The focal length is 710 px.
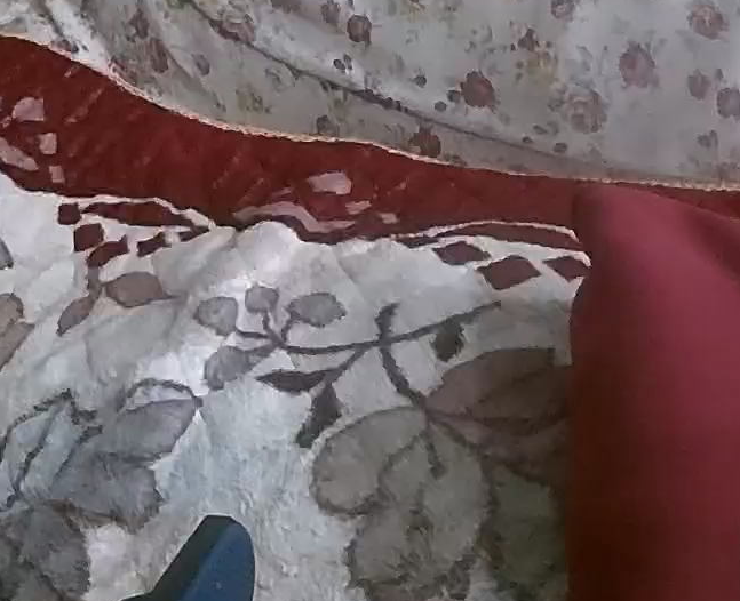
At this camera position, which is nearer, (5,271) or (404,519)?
(404,519)

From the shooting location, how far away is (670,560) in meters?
0.16

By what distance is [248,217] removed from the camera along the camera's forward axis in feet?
1.38

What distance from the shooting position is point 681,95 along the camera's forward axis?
423 mm

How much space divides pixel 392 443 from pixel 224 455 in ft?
0.22

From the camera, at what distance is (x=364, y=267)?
37.0cm

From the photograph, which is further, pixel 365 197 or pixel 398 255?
pixel 365 197

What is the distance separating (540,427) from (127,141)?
1.244ft

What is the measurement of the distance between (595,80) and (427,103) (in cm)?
11.7

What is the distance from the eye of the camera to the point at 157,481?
26.5cm

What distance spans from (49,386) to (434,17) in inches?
13.37

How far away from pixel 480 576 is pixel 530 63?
0.35 meters

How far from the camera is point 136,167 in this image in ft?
1.60

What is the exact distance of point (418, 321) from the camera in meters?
0.33

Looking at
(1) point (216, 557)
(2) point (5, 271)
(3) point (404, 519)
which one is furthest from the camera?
(2) point (5, 271)

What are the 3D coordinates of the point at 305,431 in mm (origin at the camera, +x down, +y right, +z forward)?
(52, -27, 280)

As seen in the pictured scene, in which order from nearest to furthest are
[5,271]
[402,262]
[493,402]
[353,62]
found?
[493,402] < [402,262] < [5,271] < [353,62]

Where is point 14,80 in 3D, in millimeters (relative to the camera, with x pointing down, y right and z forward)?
(-166, -277, 469)

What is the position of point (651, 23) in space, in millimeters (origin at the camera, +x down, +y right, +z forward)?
(-189, 181, 417)

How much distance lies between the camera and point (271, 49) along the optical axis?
1.636 feet

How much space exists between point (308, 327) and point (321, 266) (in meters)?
0.05

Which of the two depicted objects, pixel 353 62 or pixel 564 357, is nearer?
pixel 564 357

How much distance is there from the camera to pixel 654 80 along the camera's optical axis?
1.397 feet
